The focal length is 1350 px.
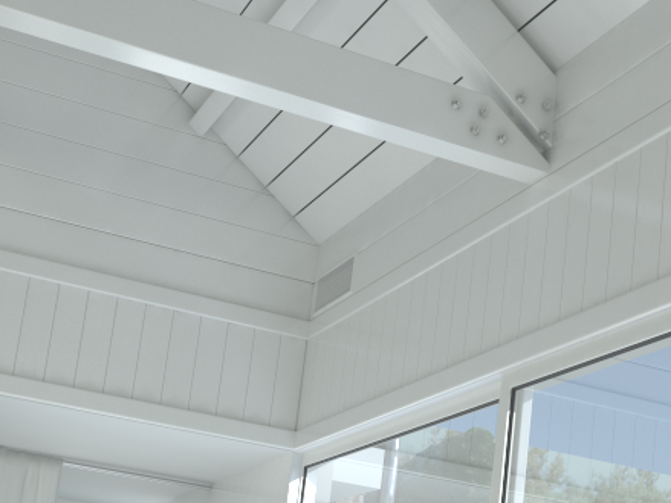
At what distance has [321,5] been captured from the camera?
5538mm

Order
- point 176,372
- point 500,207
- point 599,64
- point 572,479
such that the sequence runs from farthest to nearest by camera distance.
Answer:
point 176,372, point 500,207, point 599,64, point 572,479

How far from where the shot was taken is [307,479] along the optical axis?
6453 mm

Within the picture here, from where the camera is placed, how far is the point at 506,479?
14.8 feet

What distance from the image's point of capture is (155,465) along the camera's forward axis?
7.38 metres

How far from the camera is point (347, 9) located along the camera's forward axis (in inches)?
214

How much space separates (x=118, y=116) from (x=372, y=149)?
1384 millimetres

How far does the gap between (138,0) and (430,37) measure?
1.06 m

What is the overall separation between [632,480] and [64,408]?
3.17 meters

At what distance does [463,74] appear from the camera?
4.80m

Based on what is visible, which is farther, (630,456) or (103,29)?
(103,29)

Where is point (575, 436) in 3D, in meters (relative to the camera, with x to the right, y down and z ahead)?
(0.75, 0.58, 4.16)

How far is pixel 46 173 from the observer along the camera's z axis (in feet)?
21.1

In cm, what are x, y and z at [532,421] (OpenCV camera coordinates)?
(66, 56, 444)

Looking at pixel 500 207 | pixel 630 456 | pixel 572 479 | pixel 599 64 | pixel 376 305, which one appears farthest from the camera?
pixel 376 305

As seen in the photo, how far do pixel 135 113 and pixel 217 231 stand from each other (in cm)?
68

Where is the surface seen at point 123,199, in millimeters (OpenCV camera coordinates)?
(-1001, -234, 6541)

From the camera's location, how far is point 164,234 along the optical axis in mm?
6570

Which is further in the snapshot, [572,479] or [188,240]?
[188,240]

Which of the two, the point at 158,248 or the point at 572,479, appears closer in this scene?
the point at 572,479

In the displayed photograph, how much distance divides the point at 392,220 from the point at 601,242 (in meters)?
1.83

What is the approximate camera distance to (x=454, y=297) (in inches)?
204

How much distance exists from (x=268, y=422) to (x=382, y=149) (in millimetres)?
1495
